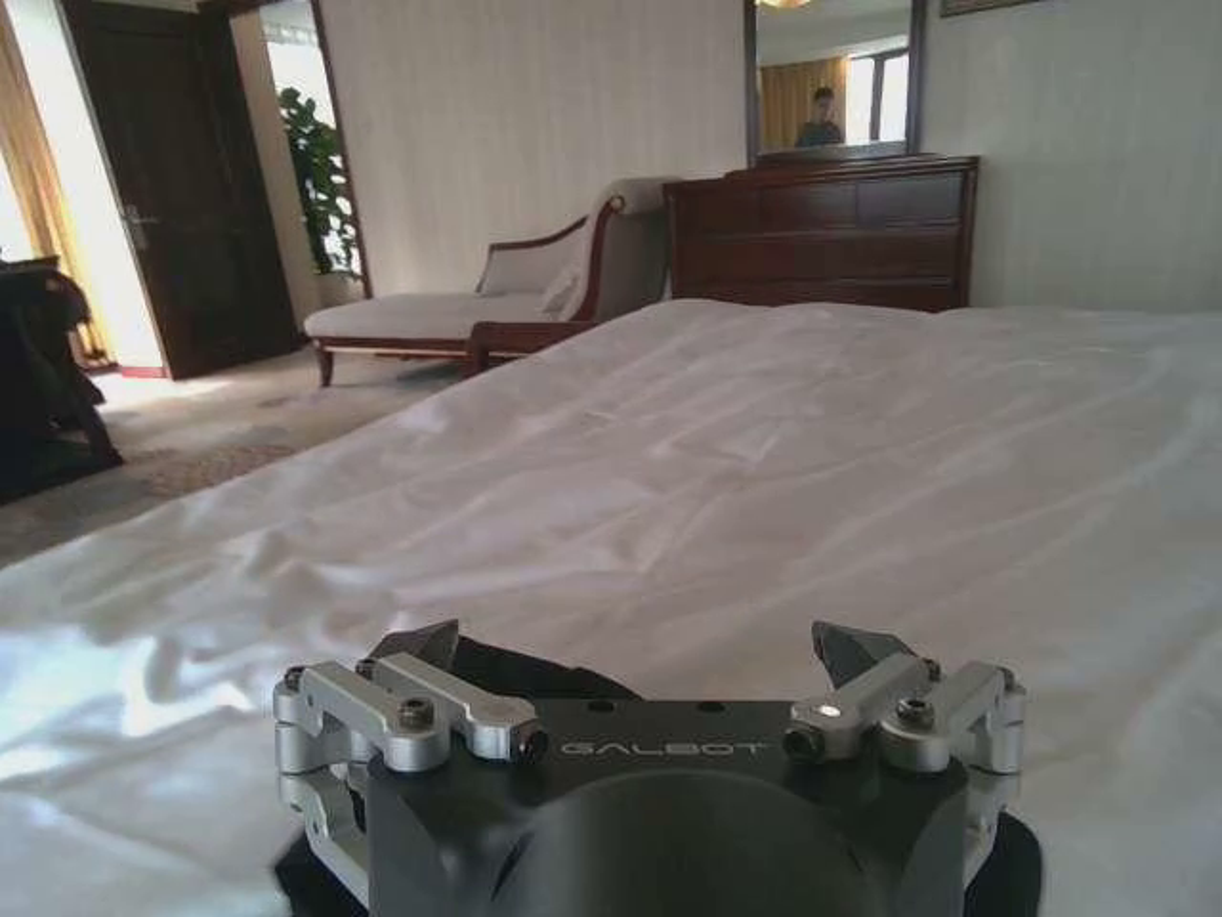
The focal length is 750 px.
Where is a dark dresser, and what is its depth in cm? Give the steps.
Position in the image: (871, 234)
Opposite edges: (671, 234), (970, 234)
Size in pixels = 970 - 671 = 299 px
Physical size ≈ 111.7 cm
Depth = focal length * physical size / size in pixels = 750 * 111.7 / 299 = 280.2 cm
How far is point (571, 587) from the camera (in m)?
0.521
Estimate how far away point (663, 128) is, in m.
3.408
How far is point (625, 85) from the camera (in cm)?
341.5
